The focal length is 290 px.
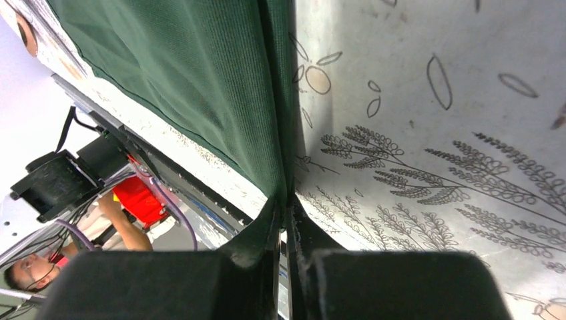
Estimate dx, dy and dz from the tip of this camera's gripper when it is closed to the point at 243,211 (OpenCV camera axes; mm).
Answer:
(-37, 24, 109)

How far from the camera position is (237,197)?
0.243m

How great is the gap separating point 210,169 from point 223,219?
0.136m

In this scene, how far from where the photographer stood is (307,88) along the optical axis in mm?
92

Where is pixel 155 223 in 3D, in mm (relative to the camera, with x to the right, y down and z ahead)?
(-462, 212, 1021)

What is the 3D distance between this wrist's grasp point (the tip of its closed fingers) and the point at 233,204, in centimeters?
12.8

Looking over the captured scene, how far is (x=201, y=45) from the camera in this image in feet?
0.332

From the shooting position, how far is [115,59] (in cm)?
19.9

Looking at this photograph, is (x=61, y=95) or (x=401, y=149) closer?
(x=401, y=149)

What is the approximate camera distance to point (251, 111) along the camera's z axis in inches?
4.26

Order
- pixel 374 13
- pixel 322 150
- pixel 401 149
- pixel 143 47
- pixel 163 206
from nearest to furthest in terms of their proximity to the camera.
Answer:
pixel 374 13 → pixel 401 149 → pixel 322 150 → pixel 143 47 → pixel 163 206

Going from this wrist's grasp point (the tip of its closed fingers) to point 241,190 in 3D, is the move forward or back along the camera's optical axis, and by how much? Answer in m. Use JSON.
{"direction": "forward", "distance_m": 0.071}

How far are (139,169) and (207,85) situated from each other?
47.2cm

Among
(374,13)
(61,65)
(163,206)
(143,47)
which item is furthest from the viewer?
(163,206)

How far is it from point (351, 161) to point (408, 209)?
26 mm

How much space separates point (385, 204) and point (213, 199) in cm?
24.8

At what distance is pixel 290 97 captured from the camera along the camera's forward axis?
9.9 cm

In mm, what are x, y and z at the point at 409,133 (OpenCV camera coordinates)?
(33, -8, 77)

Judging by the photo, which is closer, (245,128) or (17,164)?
(245,128)

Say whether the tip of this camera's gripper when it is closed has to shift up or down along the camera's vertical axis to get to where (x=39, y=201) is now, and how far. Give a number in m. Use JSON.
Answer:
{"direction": "down", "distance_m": 0.036}

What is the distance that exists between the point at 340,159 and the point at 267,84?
0.038m

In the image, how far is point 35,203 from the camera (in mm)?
408

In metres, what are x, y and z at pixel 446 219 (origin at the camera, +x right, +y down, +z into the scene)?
(0.050, 0.018, 0.090)

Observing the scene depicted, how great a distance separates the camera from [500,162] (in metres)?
0.065

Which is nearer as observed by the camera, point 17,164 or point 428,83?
point 428,83

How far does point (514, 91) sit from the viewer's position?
0.053 m

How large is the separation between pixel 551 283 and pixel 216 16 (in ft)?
0.399
